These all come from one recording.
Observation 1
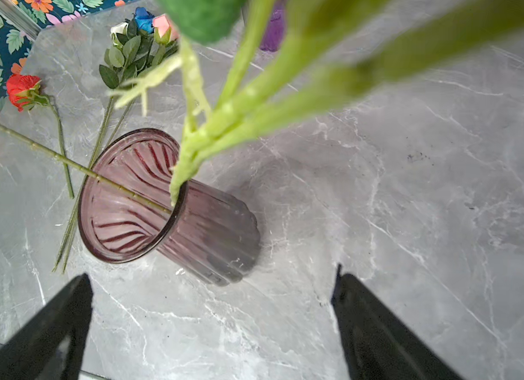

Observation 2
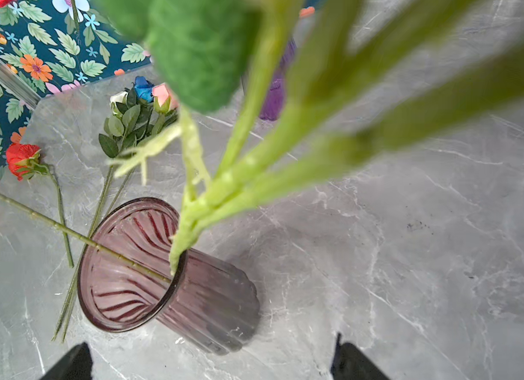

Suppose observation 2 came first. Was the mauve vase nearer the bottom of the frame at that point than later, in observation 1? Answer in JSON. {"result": "yes"}
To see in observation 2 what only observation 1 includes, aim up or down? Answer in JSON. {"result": "down"}
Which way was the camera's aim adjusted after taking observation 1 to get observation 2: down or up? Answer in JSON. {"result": "up"}
